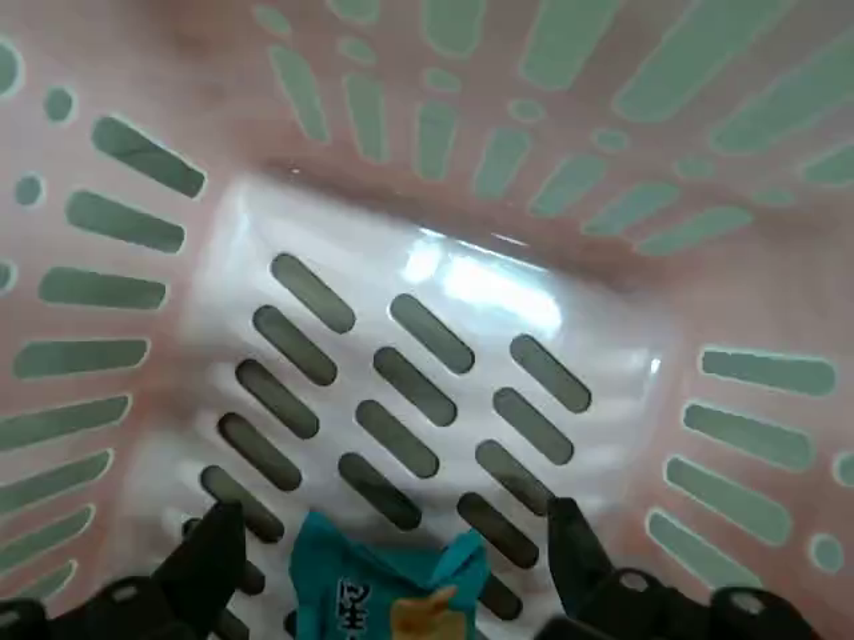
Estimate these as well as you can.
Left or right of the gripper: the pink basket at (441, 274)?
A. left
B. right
B

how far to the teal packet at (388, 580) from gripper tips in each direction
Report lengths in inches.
0.1 in left, 0.5 in down, 0.8 in back

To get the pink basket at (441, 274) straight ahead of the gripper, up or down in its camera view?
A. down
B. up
B

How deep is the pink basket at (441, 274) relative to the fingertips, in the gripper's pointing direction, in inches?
0.9 in

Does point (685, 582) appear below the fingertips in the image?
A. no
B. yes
B

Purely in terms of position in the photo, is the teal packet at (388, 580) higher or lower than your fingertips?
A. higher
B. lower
B

